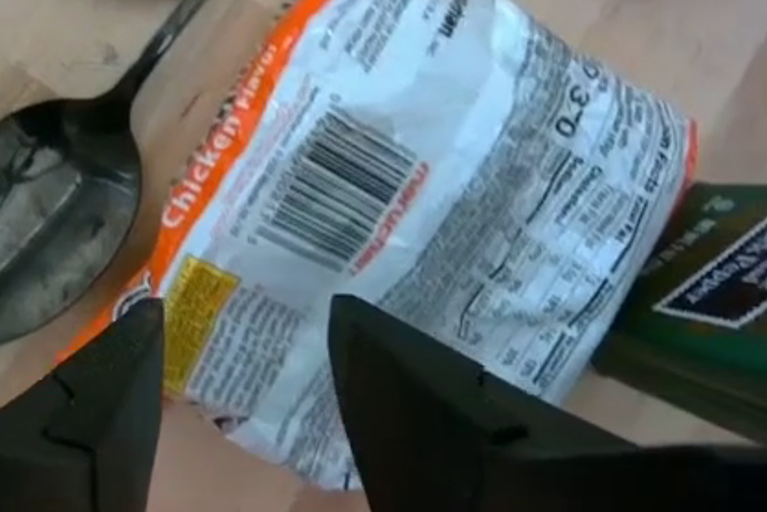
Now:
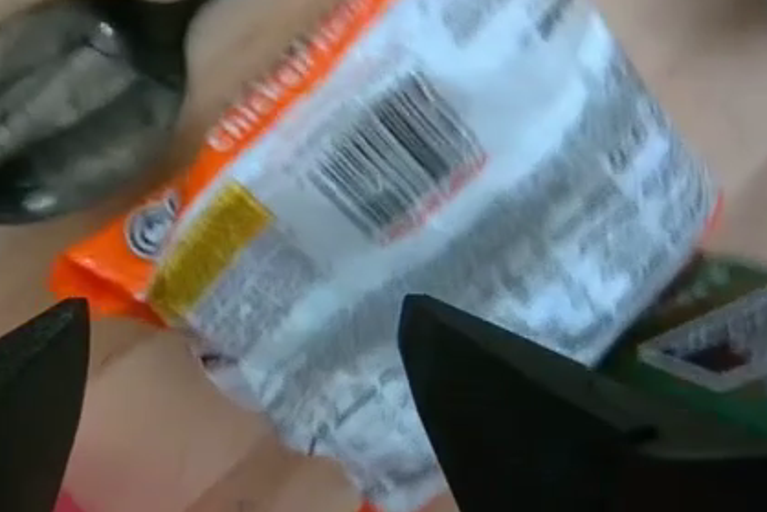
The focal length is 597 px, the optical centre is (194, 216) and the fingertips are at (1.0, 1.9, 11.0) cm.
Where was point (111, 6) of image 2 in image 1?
[48, 116]
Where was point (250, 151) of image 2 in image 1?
[199, 222]
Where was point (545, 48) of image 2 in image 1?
[455, 47]
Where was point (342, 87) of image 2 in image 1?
[268, 140]
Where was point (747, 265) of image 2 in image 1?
[757, 183]
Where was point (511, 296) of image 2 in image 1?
[501, 287]
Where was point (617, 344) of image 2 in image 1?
[623, 306]
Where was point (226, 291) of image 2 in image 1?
[216, 356]
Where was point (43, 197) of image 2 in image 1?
[33, 307]
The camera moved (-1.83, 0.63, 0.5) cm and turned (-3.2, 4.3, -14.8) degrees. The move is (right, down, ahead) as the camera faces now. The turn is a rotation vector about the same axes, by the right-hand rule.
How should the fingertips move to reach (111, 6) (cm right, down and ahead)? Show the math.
Match in image 1: (48, 116)
Lens distortion: small
With the camera's turn undone = (48, 116) rotated by (3.2, -4.3, 14.8) degrees = (34, 38)
Parallax in x = 34 − 111 = -77 px
Pixels from centre = 34 − 194 = -160 px
Depth = (focal length × move right − pixels from centre × move ahead) / parallax = (597 × (-1.83) − (-160) × 0.5) / (-77) = (-1092.51 − (-80)) / (-77) = -1012.51 / (-77) = 13.1 cm
Right of the camera = (x − centre x) × depth / focal length = (111 − 194) × 13.1 / 597 = -1.8 cm
Down from the camera = (y − centre y) × depth / focal length = (6 − 216) × 13.1 / 597 = -4.6 cm
Offset = (right, down, depth) − fingertips = (-1.8, -4.6, 13.1) − (1.0, 1.9, 11.0) = (-2.8, -6.5, 2.1) cm
Would the fingertips close on that exact spot? no
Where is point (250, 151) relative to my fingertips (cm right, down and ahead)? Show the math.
Match in image 1: (199, 222)
Lens distortion: small
With the camera's turn undone = (199, 222) rotated by (3.2, -4.3, 14.8) degrees = (157, 184)
Parallax in x = 157 − 250 = -93 px
Pixels from centre = 157 − 194 = -37 px
Depth = (focal length × move right − pixels from centre × move ahead) / parallax = (597 × (-1.83) − (-37) × 0.5) / (-93) = (-1092.51 − (-18.5)) / (-93) = -1074.01 / (-93) = 11.5 cm
Right of the camera = (x − centre x) × depth / focal length = (250 − 194) × 11.5 / 597 = 1.1 cm
Down from the camera = (y − centre y) × depth / focal length = (151 − 216) × 11.5 / 597 = -1.3 cm
Offset = (right, down, depth) − fingertips = (1.1, -1.3, 11.5) − (1.0, 1.9, 11.0) = (0.1, -3.2, 0.5) cm
Would the fingertips close on that exact spot? no
